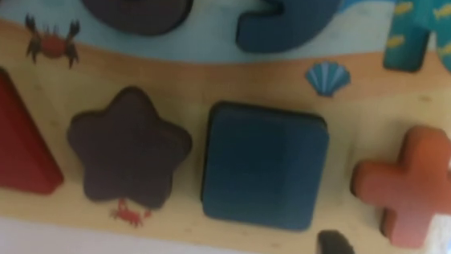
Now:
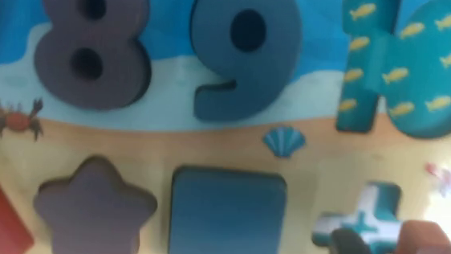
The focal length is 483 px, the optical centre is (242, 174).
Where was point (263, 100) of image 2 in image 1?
[310, 29]
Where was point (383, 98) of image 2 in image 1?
[434, 35]
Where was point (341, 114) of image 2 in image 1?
[389, 50]
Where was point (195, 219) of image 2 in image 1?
[231, 157]
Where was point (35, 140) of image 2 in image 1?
[70, 67]
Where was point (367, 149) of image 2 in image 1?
[413, 89]
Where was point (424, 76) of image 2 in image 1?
out of view
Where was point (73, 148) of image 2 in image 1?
[108, 78]
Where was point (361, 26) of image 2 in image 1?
out of view
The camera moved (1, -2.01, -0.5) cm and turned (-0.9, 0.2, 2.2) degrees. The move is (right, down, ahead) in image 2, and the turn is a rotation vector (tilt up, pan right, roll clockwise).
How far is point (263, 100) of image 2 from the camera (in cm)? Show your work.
Match in image 1: (310, 29)
Lens distortion: small
With the camera's turn undone = (310, 29) rotated by (0.9, -0.2, -2.2) degrees = (303, 18)
Shift in y = 18 - 100 = -82 px
Pixels from centre = 18 - 174 = -156 px
Depth = (focal length * move down - pixels from centre * move ahead) / shift = (483 * (-2.01) - (-156) * (-0.5)) / (-82) = (-970.83 - 78) / (-82) = -1048.83 / (-82) = 12.8 cm
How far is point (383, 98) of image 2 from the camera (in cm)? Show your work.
Match in image 1: (434, 35)
Lens distortion: small
With the camera's turn undone = (434, 35) rotated by (0.9, -0.2, -2.2) degrees = (427, 20)
Shift in y = 20 - 98 = -78 px
Pixels from centre = 20 - 174 = -154 px
Depth = (focal length * move down - pixels from centre * move ahead) / shift = (483 * (-2.01) - (-154) * (-0.5)) / (-78) = (-970.83 - 77) / (-78) = -1047.83 / (-78) = 13.4 cm
